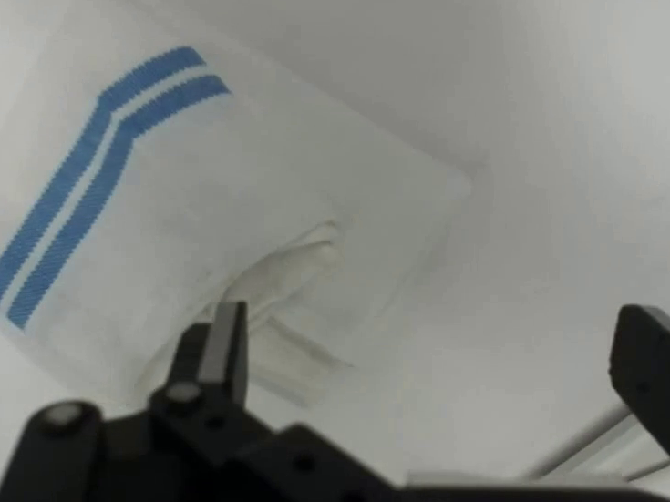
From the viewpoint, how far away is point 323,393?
0.377 m

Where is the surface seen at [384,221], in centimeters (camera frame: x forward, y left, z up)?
(34.0, -2.5, 1.5)

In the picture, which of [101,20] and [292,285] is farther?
[292,285]

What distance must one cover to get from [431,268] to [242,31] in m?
0.154

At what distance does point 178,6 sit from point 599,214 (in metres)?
0.235

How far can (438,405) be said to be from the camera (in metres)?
0.395

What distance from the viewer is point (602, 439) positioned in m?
0.426

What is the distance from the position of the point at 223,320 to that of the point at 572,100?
0.249m

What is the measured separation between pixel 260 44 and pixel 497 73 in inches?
4.40

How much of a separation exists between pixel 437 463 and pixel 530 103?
221 millimetres

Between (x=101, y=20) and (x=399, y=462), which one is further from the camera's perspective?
(x=399, y=462)

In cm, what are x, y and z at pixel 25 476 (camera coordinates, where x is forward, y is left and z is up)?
(9.4, 4.4, -3.2)

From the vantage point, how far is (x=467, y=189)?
0.340 meters

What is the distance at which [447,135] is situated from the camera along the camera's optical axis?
1.072 feet

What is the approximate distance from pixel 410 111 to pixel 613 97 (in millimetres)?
101

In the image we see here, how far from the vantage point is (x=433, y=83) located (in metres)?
0.315

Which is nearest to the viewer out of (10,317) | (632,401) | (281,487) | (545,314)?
(281,487)

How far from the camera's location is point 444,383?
0.388 metres

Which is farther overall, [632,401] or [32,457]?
[632,401]

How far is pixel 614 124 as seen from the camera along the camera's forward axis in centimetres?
33.9

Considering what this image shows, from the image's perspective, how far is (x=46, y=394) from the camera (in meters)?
0.347

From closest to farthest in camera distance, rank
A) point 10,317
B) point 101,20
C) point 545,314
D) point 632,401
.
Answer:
point 632,401
point 101,20
point 10,317
point 545,314

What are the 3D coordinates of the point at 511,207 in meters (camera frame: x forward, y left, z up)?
(0.349, -0.091, 0.023)
